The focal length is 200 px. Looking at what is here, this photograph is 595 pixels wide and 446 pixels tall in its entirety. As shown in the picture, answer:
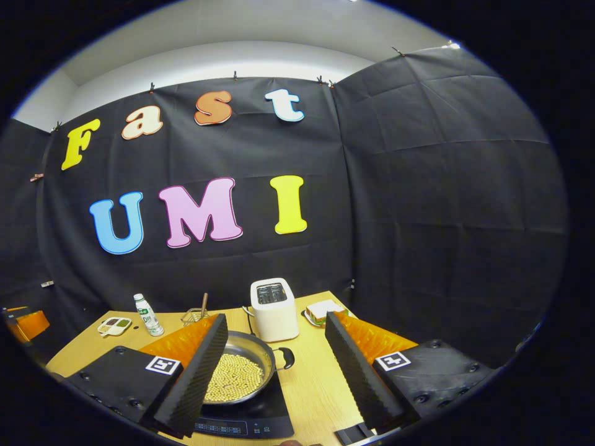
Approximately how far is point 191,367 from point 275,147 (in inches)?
45.60

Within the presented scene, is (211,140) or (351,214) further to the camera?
(351,214)

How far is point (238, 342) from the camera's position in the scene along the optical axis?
1.438 ft

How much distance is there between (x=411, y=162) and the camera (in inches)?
33.42

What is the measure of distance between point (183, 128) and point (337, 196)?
1.03 m

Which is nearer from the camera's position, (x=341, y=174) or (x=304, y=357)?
(x=304, y=357)

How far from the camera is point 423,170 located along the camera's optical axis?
0.80 meters

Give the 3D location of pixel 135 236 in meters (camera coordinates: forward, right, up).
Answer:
(0.749, -0.810, -0.071)

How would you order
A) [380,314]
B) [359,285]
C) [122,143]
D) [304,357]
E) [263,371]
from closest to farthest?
[263,371], [304,357], [122,143], [380,314], [359,285]

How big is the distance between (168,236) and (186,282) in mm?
281

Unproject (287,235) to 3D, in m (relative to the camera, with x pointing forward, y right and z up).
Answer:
(1.085, -0.055, -0.075)

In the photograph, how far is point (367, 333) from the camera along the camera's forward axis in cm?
9.9

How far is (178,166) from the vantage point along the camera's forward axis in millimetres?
833

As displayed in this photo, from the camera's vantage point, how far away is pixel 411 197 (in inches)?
34.45

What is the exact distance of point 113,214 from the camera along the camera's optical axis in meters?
0.68

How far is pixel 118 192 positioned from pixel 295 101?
4.184ft

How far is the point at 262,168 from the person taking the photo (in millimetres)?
1025
